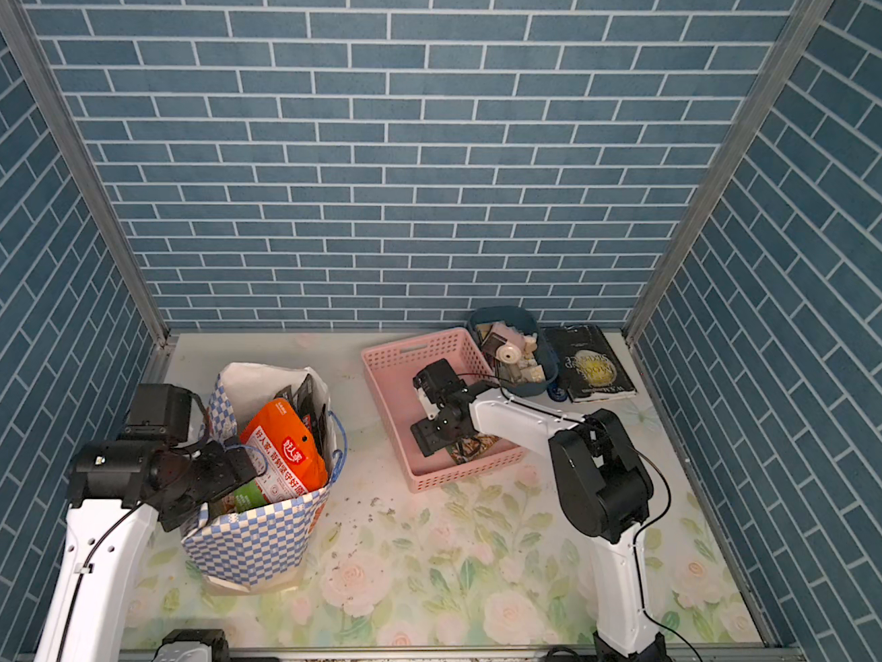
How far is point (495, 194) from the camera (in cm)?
99.6
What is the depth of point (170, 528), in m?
0.648
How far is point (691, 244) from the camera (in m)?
1.053
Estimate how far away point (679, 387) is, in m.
1.099
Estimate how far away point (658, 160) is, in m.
0.946
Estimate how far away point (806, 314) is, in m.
0.770
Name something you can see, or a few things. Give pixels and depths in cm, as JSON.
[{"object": "black book with yellow picture", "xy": [587, 368], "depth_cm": 114.5}, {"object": "pink paper roll", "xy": [509, 354], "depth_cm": 110.6}]
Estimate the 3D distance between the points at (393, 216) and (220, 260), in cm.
40.4
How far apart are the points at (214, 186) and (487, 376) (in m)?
0.677
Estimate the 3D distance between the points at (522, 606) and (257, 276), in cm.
86.9
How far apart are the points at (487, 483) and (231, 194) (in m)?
0.768
